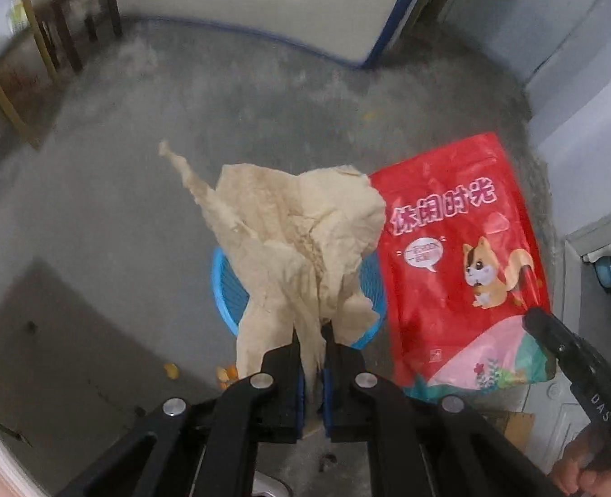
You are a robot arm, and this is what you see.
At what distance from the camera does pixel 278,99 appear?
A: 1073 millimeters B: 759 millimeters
B
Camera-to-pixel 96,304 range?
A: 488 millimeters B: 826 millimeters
A
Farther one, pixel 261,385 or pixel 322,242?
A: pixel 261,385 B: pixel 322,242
B
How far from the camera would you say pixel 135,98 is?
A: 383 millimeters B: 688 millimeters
B
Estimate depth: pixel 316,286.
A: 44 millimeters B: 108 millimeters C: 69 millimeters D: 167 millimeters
B
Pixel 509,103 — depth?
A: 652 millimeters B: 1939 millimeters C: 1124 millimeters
C
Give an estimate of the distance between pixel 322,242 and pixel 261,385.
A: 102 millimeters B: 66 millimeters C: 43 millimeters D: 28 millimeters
B
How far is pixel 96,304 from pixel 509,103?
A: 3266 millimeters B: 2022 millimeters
B
